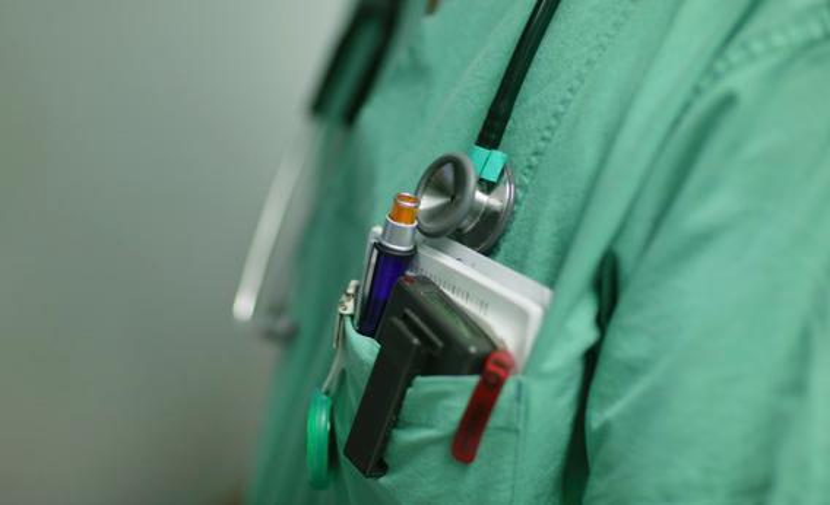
Operator: Can you estimate how wide the red-handled instrument actually is in m?
Robot: In reality, the red-handled instrument is 0.008 m wide.
Operator: Is the red-handled instrument or is the green plastic item near <319, 440> the farther one from the camera?
Robot: Of the red-handled instrument and the green plastic item near <319, 440>, the more remote from the camera is the green plastic item.
Operator: Longest visible extent of the green plastic item near <319, 440> in m?
Robot: Lengthwise, the green plastic item near <319, 440> comes in at around 0.043 m.
